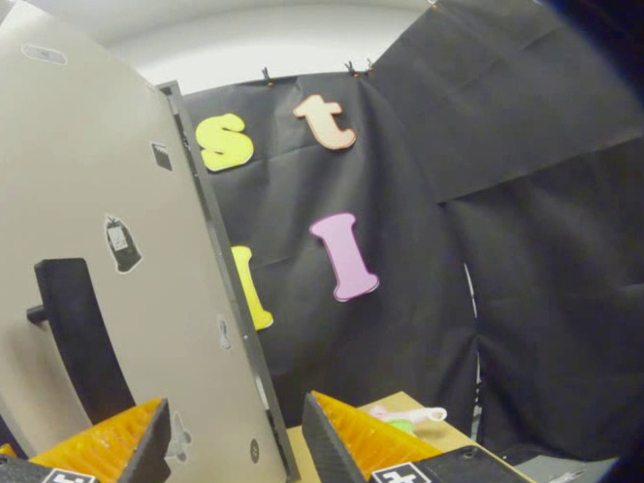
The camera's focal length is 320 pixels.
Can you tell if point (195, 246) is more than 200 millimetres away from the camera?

Yes.

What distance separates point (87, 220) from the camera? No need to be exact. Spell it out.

One hundred fifty-one millimetres.

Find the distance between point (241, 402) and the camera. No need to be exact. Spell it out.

Three hundred ten millimetres.

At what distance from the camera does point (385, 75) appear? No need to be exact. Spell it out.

Eight hundred ninety-seven millimetres.

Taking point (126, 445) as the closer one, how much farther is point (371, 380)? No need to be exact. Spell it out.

Six hundred ninety-seven millimetres.

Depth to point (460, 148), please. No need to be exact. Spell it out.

Seven hundred sixty-seven millimetres.

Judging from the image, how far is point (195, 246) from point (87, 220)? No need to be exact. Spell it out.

One hundred seventy-three millimetres.

